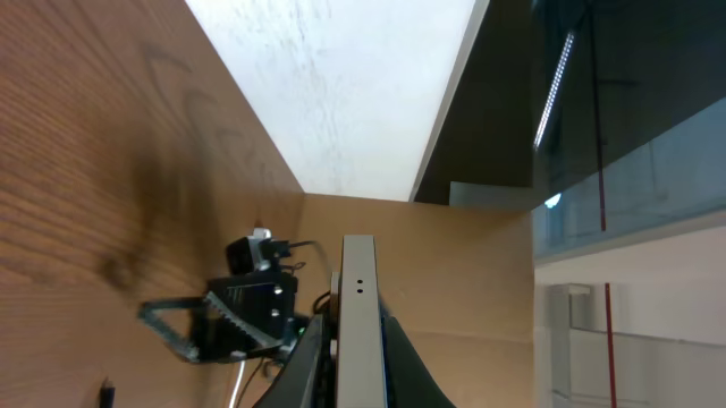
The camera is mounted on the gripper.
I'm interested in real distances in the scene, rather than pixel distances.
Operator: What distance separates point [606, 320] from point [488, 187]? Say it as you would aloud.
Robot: two hundred forty-two centimetres
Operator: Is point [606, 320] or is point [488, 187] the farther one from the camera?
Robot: point [606, 320]
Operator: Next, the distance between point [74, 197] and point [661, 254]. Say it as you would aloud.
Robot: one hundred ninety-one centimetres
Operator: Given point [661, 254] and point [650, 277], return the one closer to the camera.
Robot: point [661, 254]
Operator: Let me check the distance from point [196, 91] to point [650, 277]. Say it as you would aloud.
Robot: two hundred thirty-three centimetres
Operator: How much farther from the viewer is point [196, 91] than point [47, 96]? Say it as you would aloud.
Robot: twenty-two centimetres
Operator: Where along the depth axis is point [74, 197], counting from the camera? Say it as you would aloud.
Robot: thirty-two centimetres
